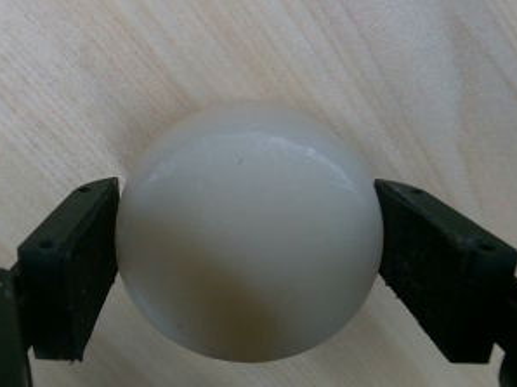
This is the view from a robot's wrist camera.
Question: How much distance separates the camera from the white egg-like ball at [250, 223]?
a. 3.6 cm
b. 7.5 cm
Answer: b.

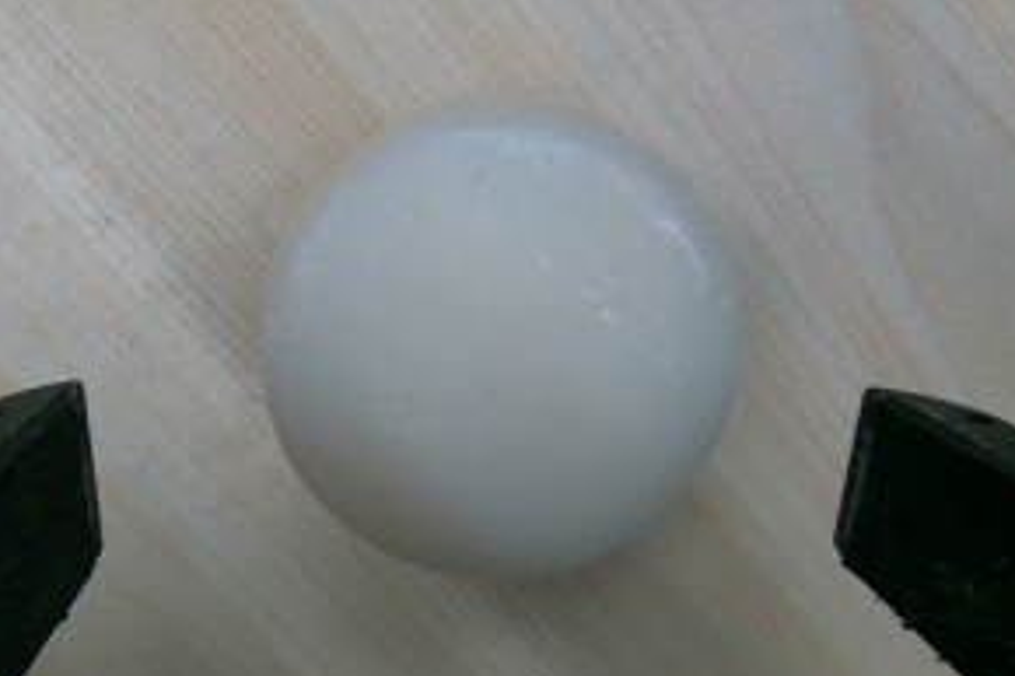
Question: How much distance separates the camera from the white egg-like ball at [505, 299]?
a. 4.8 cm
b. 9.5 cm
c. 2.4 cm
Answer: b.

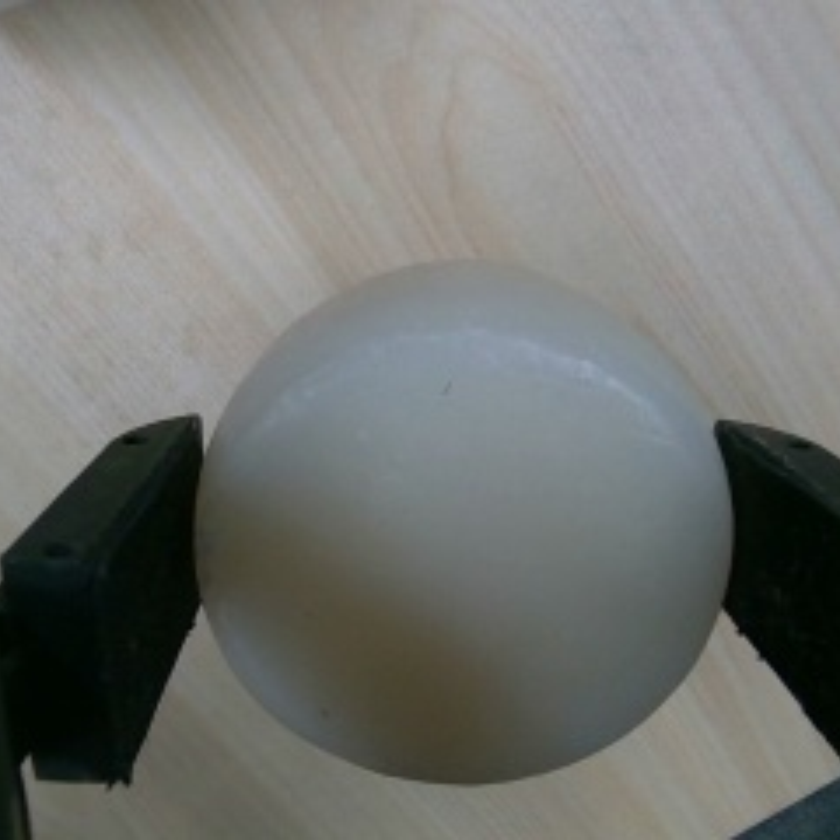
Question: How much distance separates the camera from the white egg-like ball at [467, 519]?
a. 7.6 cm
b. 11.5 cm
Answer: a.

